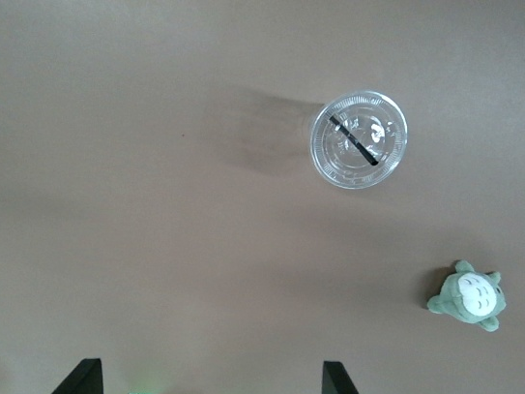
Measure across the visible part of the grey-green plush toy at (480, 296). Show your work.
Physical size ≈ 9.9 cm
Opposite edges: (443, 284), (505, 305)
Size in pixels = √((505 − 443)² + (305 − 284)²) = 65 px
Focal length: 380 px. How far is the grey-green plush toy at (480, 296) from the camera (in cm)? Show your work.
Distance = focal length × physical size ÷ size in pixels = 380 × 9.9 ÷ 65 = 57.9 cm
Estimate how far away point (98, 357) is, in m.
0.644
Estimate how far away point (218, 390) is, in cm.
67.2
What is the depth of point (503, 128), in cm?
51.0
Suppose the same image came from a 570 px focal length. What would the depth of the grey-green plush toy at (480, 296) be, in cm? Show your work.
Distance = focal length × physical size ÷ size in pixels = 570 × 9.9 ÷ 65 = 86.8 cm
